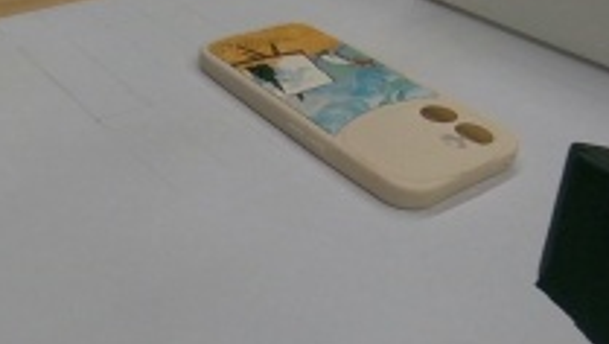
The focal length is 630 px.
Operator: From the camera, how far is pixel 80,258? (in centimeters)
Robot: 22.7
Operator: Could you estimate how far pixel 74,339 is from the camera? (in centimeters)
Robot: 19.7
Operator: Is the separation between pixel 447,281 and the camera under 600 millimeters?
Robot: Yes.
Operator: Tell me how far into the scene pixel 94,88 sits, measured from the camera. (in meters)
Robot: 0.334
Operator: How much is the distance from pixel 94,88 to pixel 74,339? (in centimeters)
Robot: 17.4
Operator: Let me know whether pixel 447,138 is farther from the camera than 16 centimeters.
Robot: Yes.
